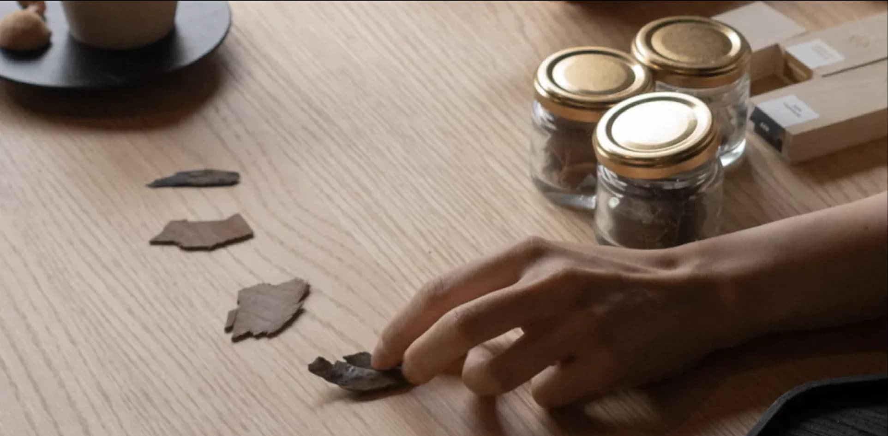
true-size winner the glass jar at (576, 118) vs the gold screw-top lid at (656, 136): the glass jar
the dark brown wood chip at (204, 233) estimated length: 1.8 in
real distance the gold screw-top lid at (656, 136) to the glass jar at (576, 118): 1.8 in
